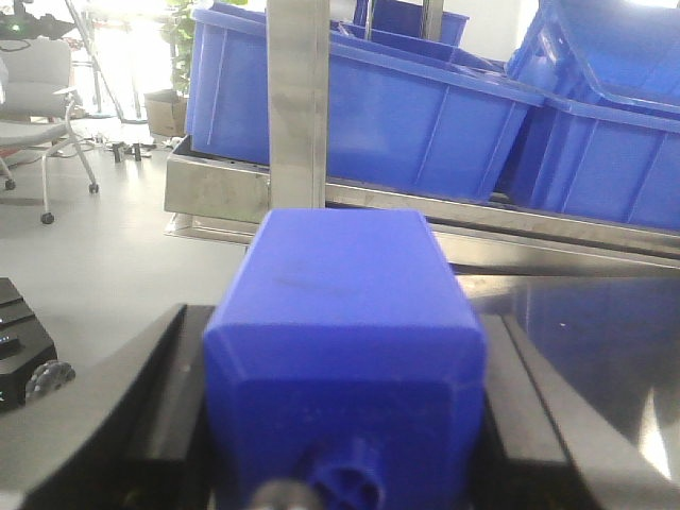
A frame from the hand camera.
Prompt: which of the spot at <199, 337> and the spot at <403, 102> does the camera see from farther away
Response: the spot at <403, 102>

Prompt: which of the spot at <352, 279> and the spot at <561, 165> does the camera see from farther away
Response: the spot at <561, 165>

Prompt: which of the spot at <461, 130> and the spot at <95, 194> does the camera see from farther away
Response: the spot at <95, 194>

Prompt: How far into the scene is the spot at <478, 213>, counting from the camera, in millimeters? Say it as you would aloud.
Response: six hundred seventy-six millimetres

Prompt: How far apart, point to point, are the spot at <561, 165> and the spot at <403, 102>, in millimeters? Say it as you would aloud.
Response: two hundred twenty-one millimetres

Prompt: Checking: how far is the spot at <199, 337> from the spot at <95, 194>, in millimeters? Say it as you would aloud.
Response: three thousand one hundred fifty-six millimetres

